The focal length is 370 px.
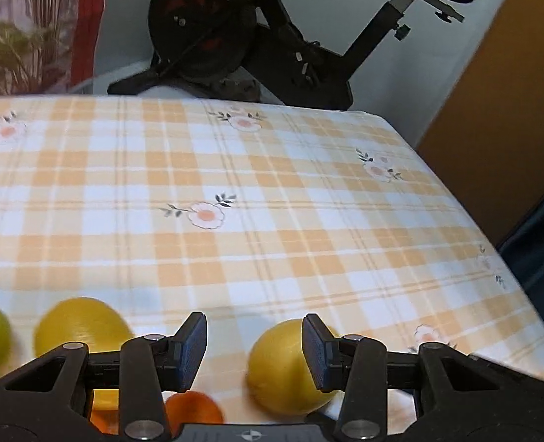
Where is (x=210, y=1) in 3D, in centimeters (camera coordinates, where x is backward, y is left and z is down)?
(-108.7, 19.8, -75.3)

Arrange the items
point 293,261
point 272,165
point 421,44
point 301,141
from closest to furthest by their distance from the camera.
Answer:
point 293,261
point 272,165
point 301,141
point 421,44

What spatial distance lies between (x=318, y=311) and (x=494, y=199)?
0.686m

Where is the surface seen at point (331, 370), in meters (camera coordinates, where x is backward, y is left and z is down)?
(-0.103, -0.018, 0.045)

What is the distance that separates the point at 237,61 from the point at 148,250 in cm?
111.4

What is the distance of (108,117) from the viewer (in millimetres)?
357

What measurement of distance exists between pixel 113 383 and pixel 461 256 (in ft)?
1.296

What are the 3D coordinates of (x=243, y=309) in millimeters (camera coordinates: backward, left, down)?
(-254, 20, 62)

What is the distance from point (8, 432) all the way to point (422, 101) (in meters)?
1.436

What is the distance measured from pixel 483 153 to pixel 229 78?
3.391ft

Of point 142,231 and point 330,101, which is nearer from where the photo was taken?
point 142,231

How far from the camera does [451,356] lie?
8.6cm

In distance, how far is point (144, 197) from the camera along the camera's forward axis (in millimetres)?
296

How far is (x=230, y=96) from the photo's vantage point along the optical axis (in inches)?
55.62

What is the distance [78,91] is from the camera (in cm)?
89.6

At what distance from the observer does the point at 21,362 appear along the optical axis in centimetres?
17.2

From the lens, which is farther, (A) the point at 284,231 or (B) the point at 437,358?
(A) the point at 284,231

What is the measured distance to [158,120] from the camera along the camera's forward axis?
380 mm

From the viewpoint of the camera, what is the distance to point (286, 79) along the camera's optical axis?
117.4 cm

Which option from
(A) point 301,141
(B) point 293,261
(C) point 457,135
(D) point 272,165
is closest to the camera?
(B) point 293,261

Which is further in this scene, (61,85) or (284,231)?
(61,85)

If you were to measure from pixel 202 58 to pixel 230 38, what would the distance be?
15.3cm

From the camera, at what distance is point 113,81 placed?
1262 mm
